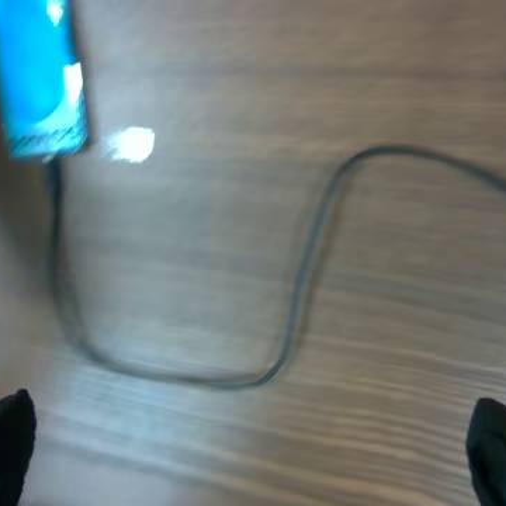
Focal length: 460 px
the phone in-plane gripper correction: 16 centimetres left, 5 centimetres up
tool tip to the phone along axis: 28 centimetres
